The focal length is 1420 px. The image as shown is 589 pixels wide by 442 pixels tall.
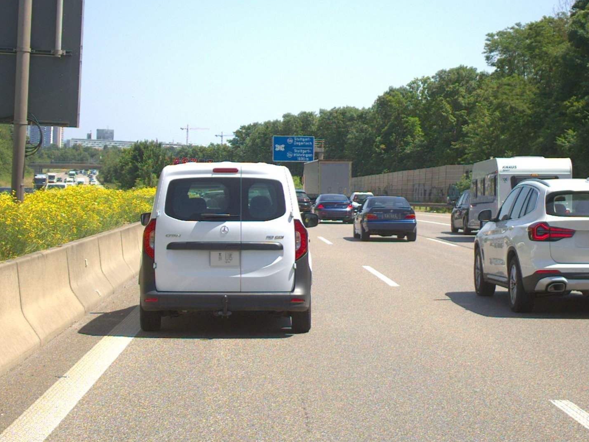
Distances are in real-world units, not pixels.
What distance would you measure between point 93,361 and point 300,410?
3236mm

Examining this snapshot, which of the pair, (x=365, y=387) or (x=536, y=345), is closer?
(x=365, y=387)

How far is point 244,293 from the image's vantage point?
13984 millimetres

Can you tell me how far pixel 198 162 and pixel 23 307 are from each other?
8.76ft

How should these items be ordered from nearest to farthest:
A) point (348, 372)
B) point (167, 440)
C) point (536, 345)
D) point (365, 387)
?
point (167, 440) → point (365, 387) → point (348, 372) → point (536, 345)

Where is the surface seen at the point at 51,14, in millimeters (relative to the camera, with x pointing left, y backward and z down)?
(3274, -19074, -2763)

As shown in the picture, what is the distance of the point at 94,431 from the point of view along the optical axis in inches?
352

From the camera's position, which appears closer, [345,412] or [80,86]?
[345,412]

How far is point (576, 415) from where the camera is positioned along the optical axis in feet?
31.7

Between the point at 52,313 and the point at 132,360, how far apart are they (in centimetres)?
182

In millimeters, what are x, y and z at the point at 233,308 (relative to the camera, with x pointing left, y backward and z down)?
(599, -13839, 843)

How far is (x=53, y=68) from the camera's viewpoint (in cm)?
1913

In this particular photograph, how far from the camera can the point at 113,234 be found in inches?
833

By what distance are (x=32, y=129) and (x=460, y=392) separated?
9.80 meters

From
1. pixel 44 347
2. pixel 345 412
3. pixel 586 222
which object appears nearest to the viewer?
pixel 345 412

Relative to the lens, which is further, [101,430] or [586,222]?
[586,222]

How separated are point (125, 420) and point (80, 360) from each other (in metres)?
3.33

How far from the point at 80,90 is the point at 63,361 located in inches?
290

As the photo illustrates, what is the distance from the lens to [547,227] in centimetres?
1704

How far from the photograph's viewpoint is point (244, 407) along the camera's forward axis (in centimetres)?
999

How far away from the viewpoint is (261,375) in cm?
1176

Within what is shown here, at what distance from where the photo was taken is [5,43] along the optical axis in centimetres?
1904

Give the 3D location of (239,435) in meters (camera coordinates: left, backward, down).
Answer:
(0.34, -8.83, 1.33)
